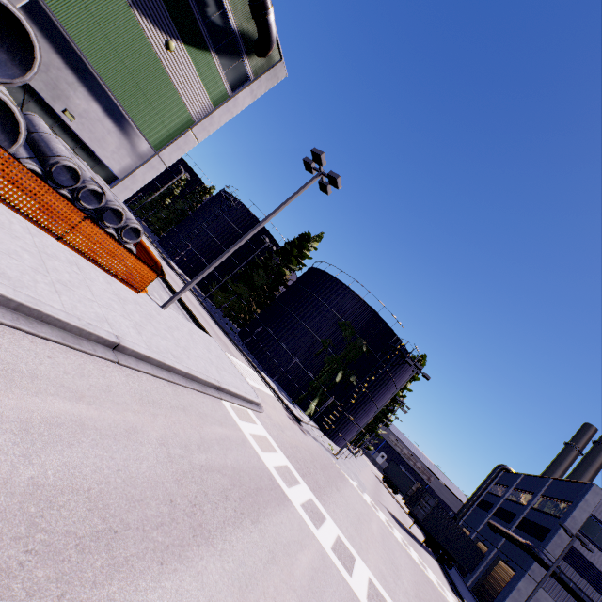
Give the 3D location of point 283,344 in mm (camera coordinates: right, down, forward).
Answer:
(-1660, 4173, 28719)

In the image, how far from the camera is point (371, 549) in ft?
40.5

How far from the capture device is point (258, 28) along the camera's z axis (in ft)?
53.0

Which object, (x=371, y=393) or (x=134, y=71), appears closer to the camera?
(x=134, y=71)

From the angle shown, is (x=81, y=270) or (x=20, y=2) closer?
(x=81, y=270)

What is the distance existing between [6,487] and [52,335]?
3.14 m

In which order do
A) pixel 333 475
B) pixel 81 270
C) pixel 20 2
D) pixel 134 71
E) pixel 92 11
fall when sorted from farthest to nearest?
pixel 333 475
pixel 134 71
pixel 92 11
pixel 20 2
pixel 81 270

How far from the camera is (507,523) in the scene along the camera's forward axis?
3509 cm

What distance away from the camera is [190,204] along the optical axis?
5312cm

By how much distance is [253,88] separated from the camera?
62.1 ft

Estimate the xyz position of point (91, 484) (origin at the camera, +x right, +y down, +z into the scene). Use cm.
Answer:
(-266, 234, 383)

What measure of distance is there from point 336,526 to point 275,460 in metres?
3.26

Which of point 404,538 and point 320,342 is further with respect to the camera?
point 320,342

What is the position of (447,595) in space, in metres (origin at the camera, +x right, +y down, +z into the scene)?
(9.11, 18.37, 18.75)

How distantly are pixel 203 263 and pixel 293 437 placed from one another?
95.6 feet

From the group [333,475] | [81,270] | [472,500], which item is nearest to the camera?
[81,270]

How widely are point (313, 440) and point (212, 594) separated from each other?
19302 mm

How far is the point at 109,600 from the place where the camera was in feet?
9.81

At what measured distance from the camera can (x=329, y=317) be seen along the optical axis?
30.9 m

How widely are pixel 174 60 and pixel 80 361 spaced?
17026 millimetres

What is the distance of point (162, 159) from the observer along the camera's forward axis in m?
17.9

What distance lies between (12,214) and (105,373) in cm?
511

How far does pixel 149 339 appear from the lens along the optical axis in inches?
347
